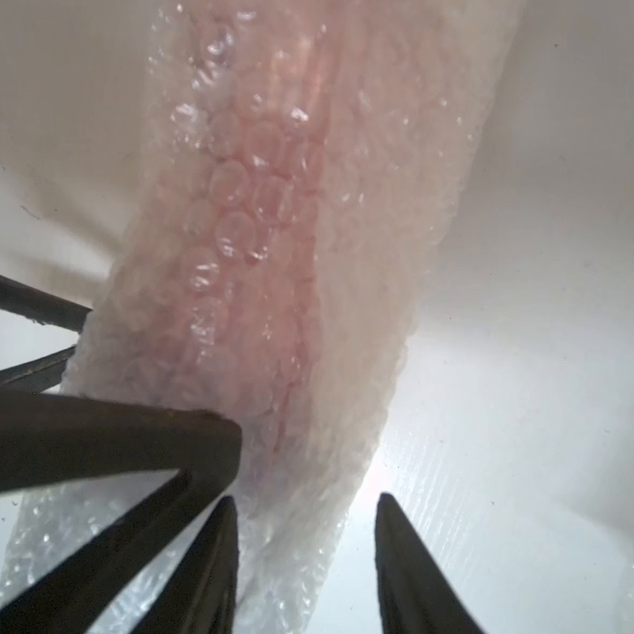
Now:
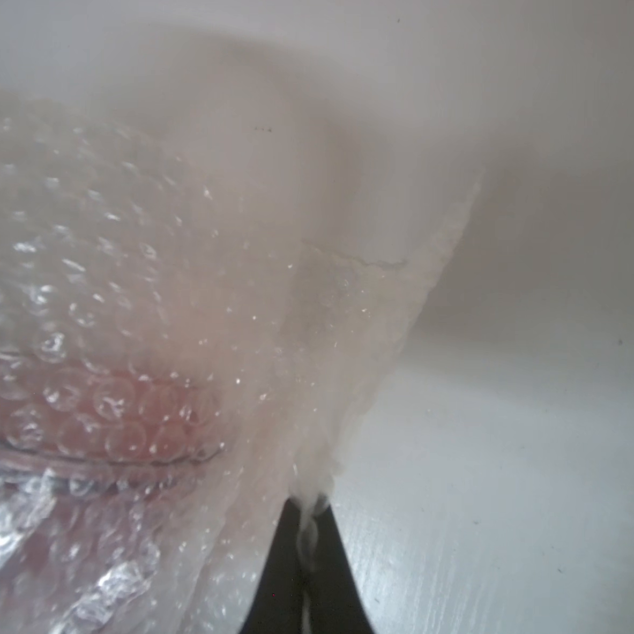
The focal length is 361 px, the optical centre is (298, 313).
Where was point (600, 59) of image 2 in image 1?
out of view
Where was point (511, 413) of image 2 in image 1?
[626, 161]
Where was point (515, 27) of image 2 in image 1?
out of view
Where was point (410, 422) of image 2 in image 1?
[535, 164]
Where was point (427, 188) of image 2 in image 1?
out of view
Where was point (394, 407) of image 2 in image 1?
[523, 149]
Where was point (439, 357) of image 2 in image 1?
[572, 102]
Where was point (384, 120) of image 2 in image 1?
out of view
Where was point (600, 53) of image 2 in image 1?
out of view
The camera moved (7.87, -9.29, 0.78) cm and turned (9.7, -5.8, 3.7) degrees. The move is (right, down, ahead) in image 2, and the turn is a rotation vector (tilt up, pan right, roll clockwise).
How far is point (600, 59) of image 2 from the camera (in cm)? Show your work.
In image 1: out of view, so can't triangulate
Depth by eye ~ 16.3 cm
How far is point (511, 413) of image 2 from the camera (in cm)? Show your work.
In image 1: (626, 161)
Lens distortion: small, but non-square pixels can throw off triangulation
Depth by eye ~ 16.2 cm
